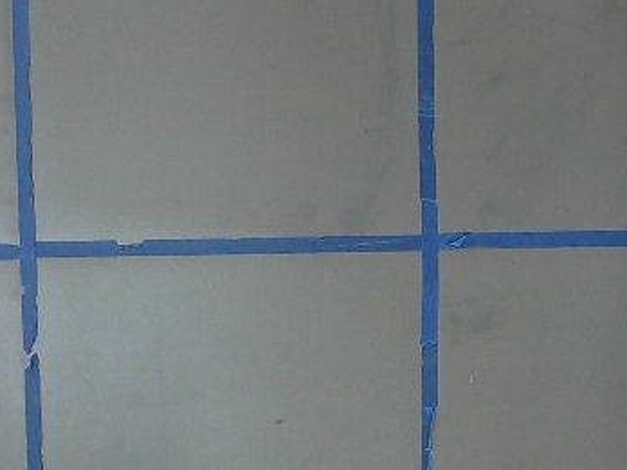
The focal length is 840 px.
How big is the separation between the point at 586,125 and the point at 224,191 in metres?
0.22

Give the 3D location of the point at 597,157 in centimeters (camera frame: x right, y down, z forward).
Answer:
(16.8, -4.6, 49.3)

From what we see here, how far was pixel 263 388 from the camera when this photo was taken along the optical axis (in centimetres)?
51.1

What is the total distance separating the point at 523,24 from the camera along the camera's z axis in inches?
19.15

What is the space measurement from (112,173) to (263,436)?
184 millimetres

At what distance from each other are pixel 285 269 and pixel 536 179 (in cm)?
15.9

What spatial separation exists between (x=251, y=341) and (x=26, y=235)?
0.491 feet

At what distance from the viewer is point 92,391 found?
51.3 centimetres

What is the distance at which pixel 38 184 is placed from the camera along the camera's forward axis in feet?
1.65

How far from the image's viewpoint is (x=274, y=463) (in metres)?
0.52

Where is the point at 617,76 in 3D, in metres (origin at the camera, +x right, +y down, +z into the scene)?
(0.179, -0.093, 0.488)

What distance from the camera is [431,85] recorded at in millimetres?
491

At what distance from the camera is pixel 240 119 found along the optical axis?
0.50 metres

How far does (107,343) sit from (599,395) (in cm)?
29.9

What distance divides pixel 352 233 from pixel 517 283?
0.10 meters

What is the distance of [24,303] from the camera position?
509 millimetres

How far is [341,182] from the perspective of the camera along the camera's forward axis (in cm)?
49.8

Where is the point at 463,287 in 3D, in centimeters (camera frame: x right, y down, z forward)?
(9.0, 3.1, 50.2)
